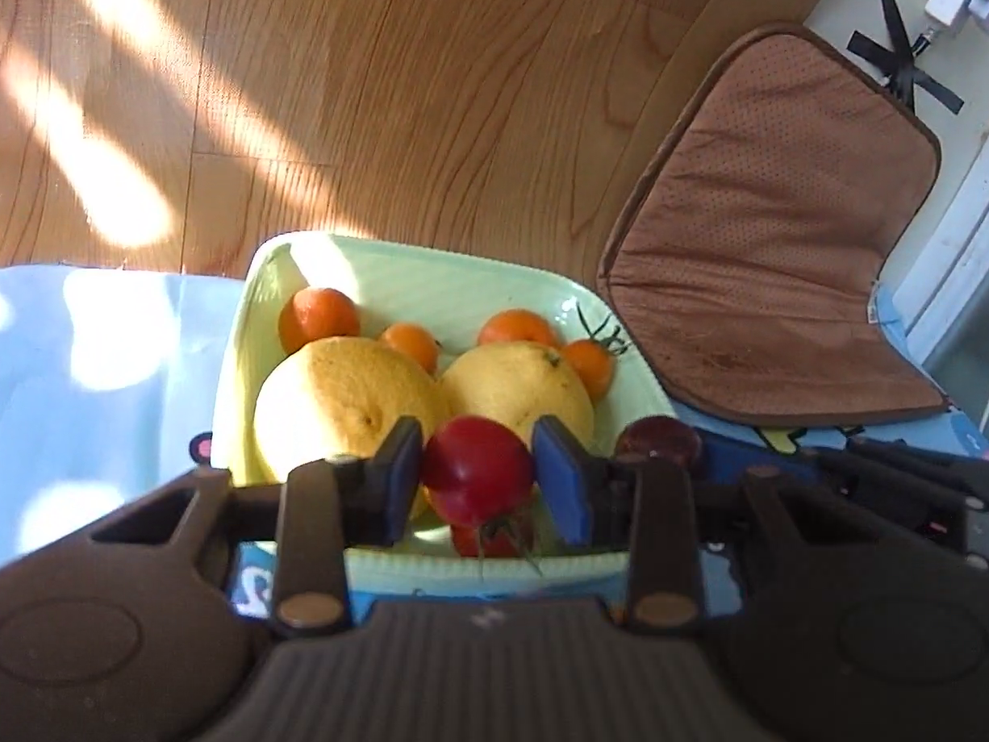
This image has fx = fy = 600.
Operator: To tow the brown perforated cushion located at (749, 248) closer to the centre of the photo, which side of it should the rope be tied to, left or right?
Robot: left
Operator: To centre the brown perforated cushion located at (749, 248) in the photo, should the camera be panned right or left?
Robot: right
